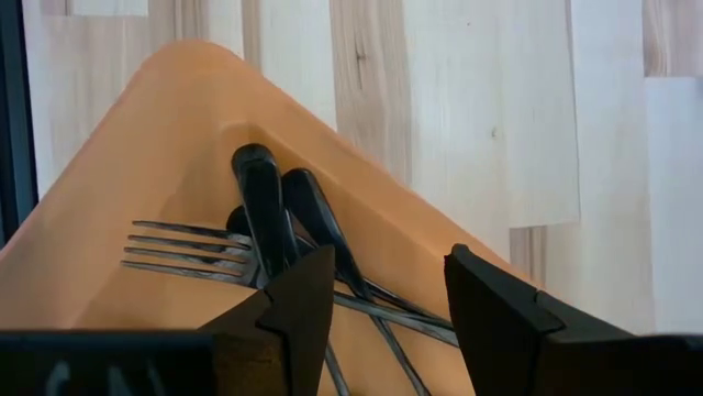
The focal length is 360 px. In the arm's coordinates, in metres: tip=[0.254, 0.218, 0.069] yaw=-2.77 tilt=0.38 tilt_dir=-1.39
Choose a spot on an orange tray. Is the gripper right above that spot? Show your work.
Orange tray: pixel (165, 131)
Where the gripper would land: (364, 238)
Offset right in the image ≈ -0.098 m
Offset up in the image ≈ 0.052 m
Image right, in the arm's axes = (cos(yaw), sin(yaw)) = (cos(-2.77), sin(-2.77)) = (-0.932, -0.363)
Image up, in the arm's axes = (-sin(yaw), cos(yaw)) = (0.363, -0.932)
Move = offset right * image right + offset up * image up = -0.098 * (-0.932, -0.363) + 0.052 * (0.363, -0.932) = (0.110, -0.013) m
Goal = tip + move = (0.254, 0.218) + (0.110, -0.013) = (0.364, 0.205) m
Length of the move = sqrt(0.110^2 + (-0.013)^2) = 0.111 m
Lined up (within 0.02 m)? 0.111 >= 0.02, so no
